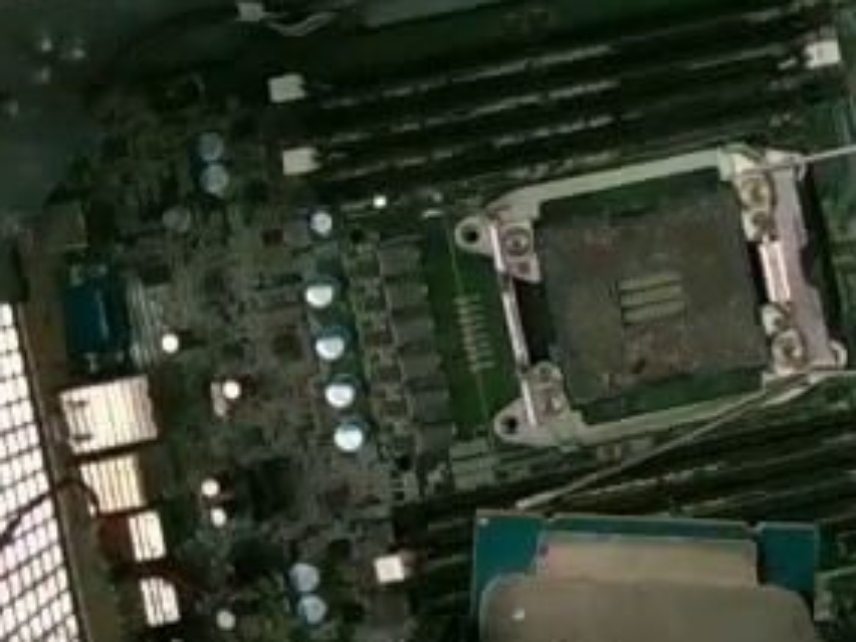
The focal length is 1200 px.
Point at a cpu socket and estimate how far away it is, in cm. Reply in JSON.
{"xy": [655, 293], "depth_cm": 34.4}
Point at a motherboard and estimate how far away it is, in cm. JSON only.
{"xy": [749, 239], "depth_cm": 34.5}
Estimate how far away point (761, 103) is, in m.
0.346
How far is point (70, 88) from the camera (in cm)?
30.2
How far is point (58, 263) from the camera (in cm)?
33.2
